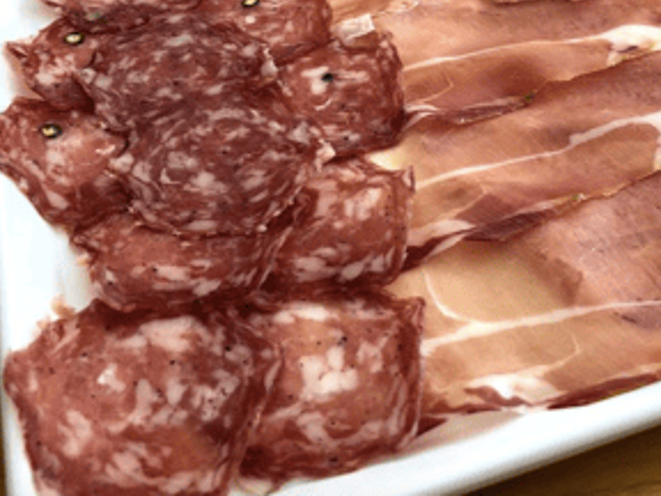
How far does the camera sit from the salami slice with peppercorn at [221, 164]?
About 0.412 m
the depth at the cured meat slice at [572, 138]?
About 0.432 m
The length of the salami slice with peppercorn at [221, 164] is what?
About 0.065 m
